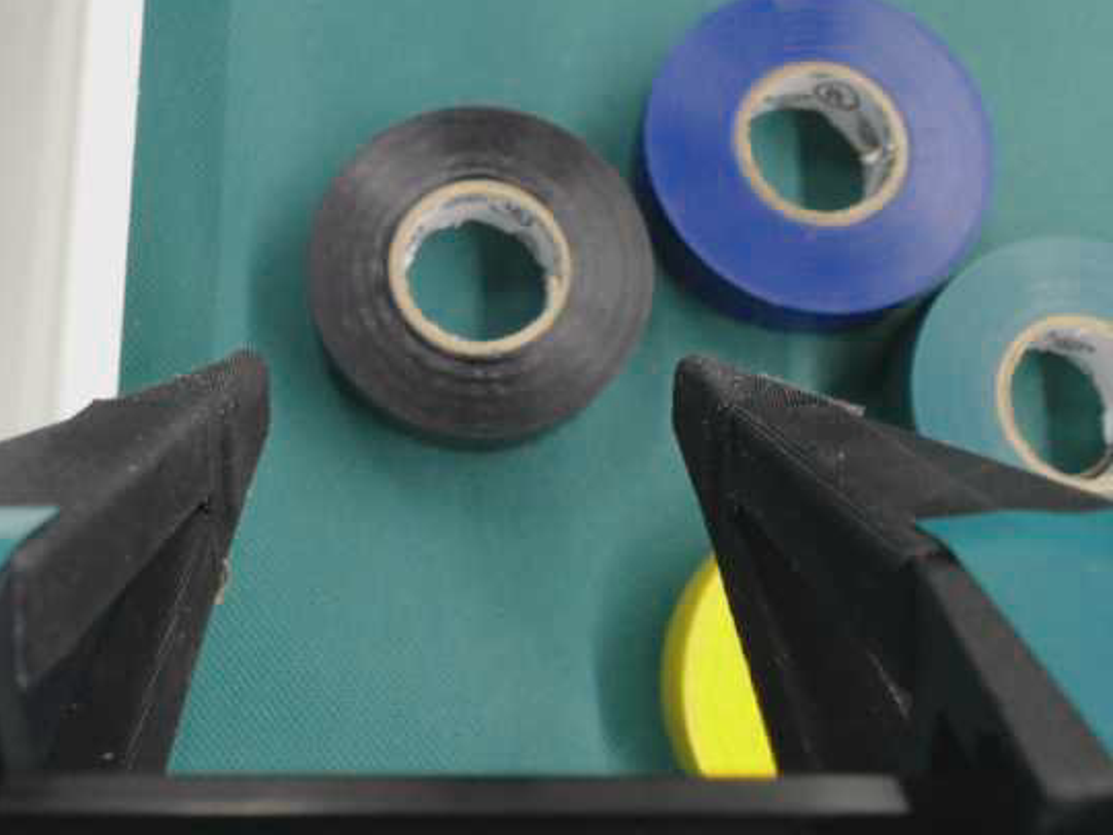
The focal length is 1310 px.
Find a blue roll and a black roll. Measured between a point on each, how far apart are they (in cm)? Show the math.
Blue roll: pixel (832, 52), depth ≈ 28.4 cm
Black roll: pixel (447, 167), depth ≈ 27.0 cm
Gap in the image plane ≈ 8.8 cm
Depth gap = 28.4 - 27.0 = 1.4 cm
Straight-line distance = √(gap in the image plane² + depth gap²) = √(8.8² + 1.4²) = 8.9 cm
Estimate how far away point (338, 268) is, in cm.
26.3
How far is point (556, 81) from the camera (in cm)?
29.6
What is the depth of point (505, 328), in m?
0.280
